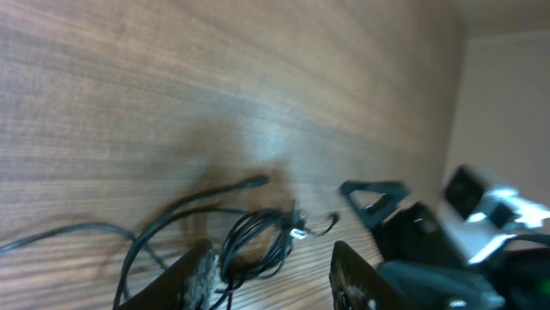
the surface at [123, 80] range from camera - 19 cm
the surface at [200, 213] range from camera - 25 cm
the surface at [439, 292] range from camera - 21 cm
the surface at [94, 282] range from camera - 19 cm
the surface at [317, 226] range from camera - 39 cm
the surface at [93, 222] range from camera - 19 cm
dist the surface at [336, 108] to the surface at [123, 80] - 27 cm
